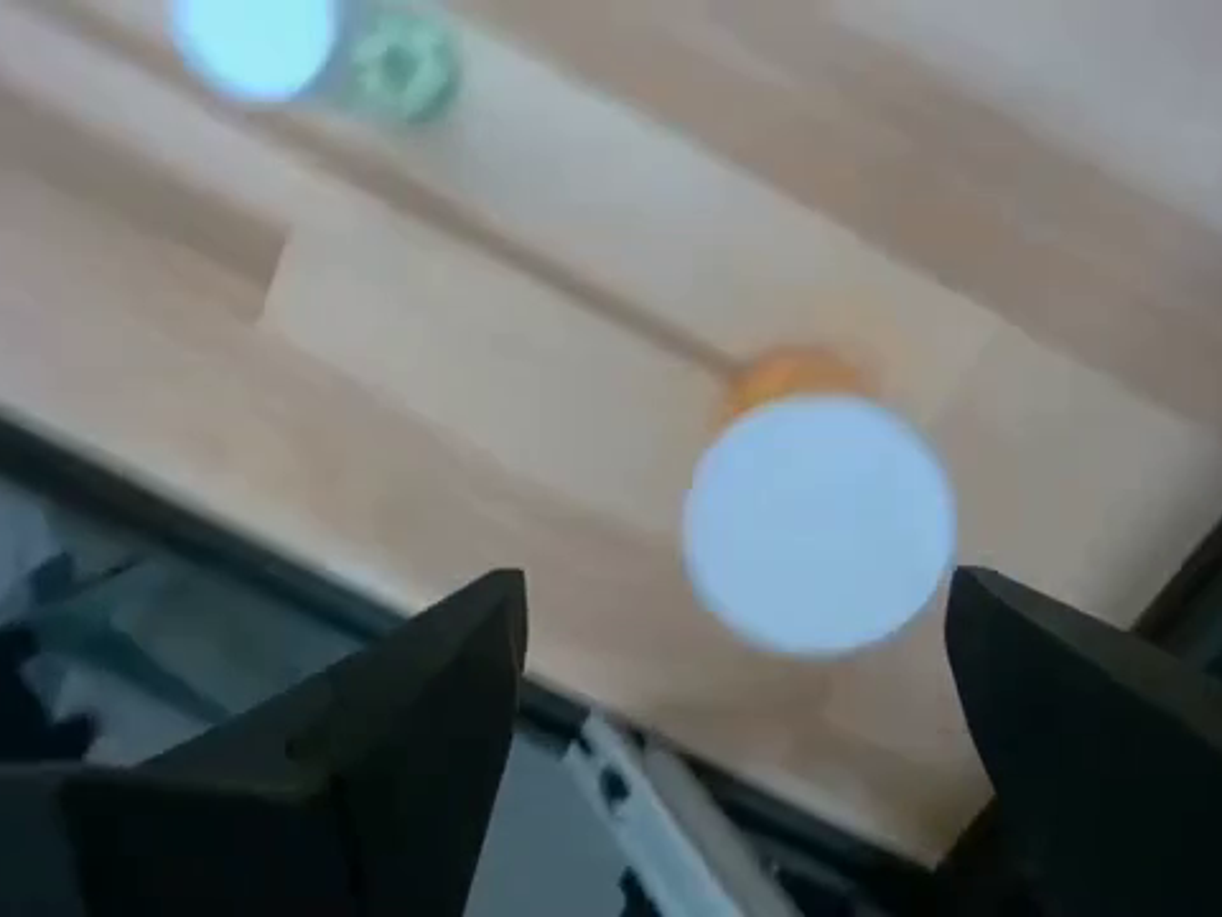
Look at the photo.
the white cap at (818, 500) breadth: 4 centimetres
